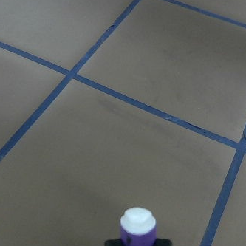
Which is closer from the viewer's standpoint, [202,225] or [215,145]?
[202,225]

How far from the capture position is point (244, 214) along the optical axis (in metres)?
0.360

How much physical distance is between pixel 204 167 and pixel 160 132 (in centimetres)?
6.7

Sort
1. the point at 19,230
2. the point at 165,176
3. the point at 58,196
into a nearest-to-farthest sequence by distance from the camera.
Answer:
the point at 19,230 < the point at 58,196 < the point at 165,176

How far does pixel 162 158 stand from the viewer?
395mm

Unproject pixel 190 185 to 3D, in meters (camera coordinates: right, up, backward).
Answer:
(0.074, -0.068, -0.377)

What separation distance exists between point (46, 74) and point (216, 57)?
0.247 meters

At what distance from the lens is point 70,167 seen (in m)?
0.377

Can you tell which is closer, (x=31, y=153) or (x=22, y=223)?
(x=22, y=223)

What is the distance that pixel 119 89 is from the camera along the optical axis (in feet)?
1.501

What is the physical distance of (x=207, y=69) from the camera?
1.620 ft

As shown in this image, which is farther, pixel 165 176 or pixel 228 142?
pixel 228 142

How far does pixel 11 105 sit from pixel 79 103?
0.278 ft

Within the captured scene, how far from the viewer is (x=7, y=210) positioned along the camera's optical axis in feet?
1.117

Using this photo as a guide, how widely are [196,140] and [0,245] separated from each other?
9.67 inches

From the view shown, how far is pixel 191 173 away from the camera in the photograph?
386 mm

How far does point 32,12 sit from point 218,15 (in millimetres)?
300

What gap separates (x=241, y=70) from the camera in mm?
499

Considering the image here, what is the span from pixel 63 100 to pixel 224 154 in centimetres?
20.8

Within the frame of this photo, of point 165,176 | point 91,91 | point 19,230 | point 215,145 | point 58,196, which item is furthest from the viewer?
point 91,91

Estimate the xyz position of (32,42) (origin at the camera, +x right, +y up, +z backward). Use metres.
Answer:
(-0.131, 0.117, -0.501)

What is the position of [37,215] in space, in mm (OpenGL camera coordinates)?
(-87, -94, -340)

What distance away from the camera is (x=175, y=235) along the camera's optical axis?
340 mm
